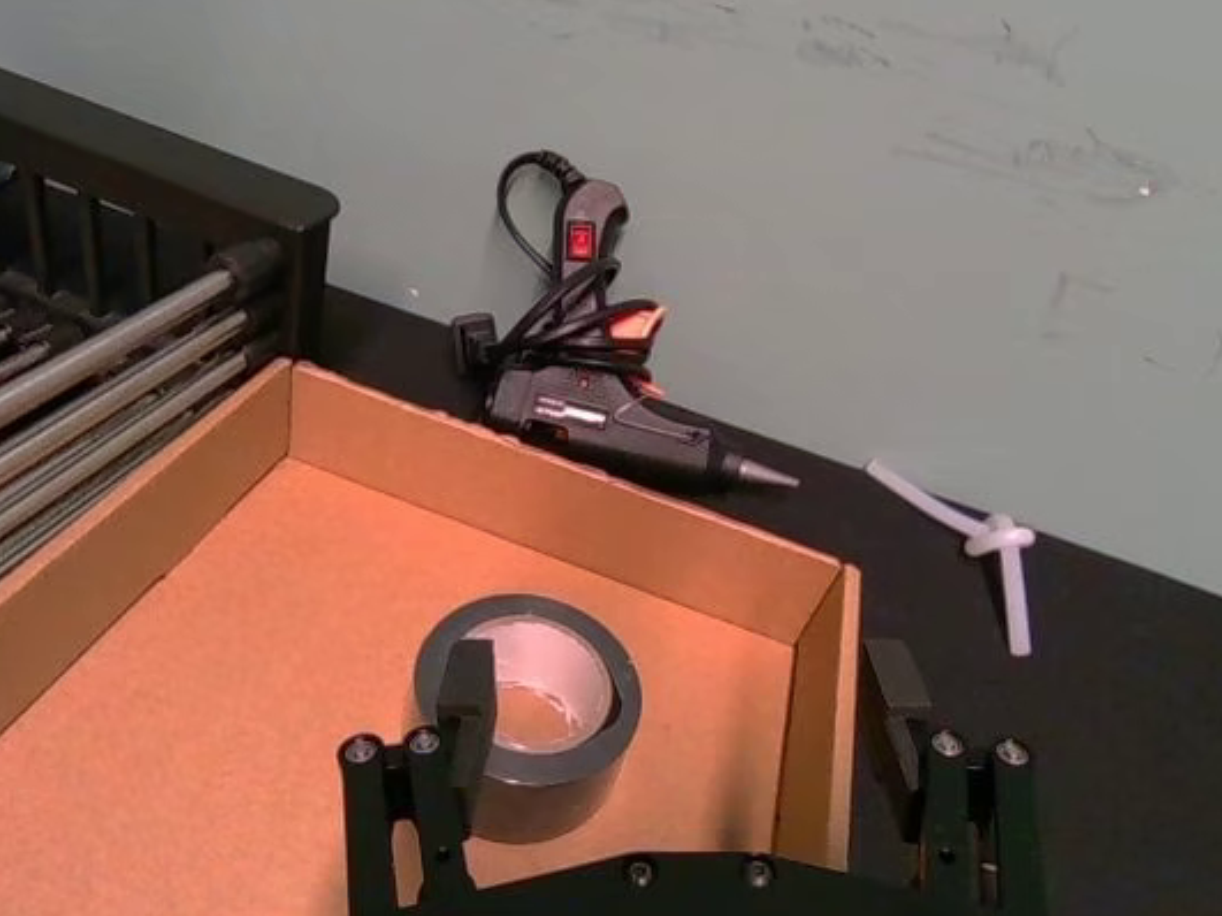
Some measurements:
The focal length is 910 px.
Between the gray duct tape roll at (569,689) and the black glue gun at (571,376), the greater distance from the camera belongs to the black glue gun.
